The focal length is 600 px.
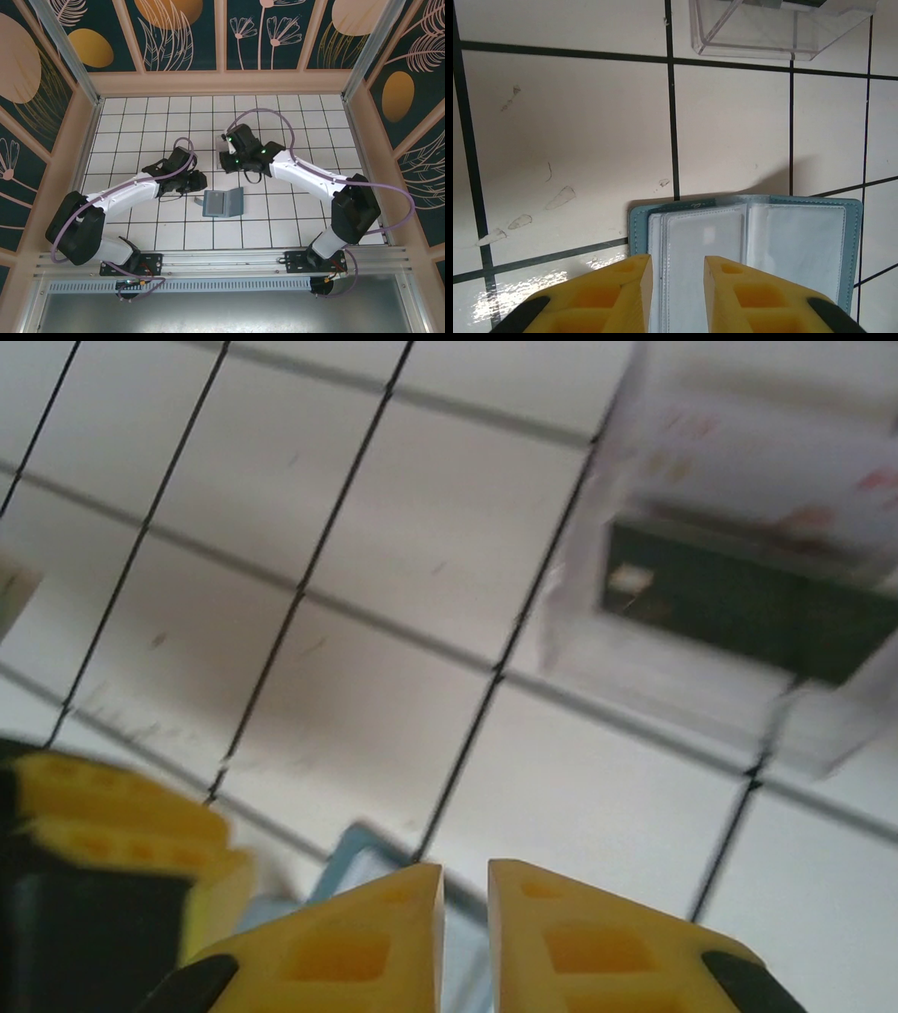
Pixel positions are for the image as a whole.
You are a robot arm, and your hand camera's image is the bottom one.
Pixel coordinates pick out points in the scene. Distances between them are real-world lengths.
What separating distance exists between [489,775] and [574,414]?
0.151 meters

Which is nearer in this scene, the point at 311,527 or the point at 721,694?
the point at 721,694

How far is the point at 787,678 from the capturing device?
0.679 ft

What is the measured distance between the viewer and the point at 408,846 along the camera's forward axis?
24.1cm

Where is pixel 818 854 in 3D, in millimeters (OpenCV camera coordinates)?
(124, 60, 200)

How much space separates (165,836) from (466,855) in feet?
0.362

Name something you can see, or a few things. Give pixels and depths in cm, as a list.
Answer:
- dark credit card (756,599): 17.9 cm

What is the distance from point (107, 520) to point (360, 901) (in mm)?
308

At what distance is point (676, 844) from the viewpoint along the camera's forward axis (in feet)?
0.699

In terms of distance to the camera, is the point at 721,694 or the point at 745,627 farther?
the point at 721,694

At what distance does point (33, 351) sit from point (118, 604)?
0.573 ft

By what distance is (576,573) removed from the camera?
23.6 cm

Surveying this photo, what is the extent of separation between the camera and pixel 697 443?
0.177 meters

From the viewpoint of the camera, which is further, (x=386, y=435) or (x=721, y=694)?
(x=386, y=435)

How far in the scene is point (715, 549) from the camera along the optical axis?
17.1cm

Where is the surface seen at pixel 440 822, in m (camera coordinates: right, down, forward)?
(-0.003, 0.058, 0.239)

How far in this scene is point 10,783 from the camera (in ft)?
0.496

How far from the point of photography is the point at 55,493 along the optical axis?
1.064ft
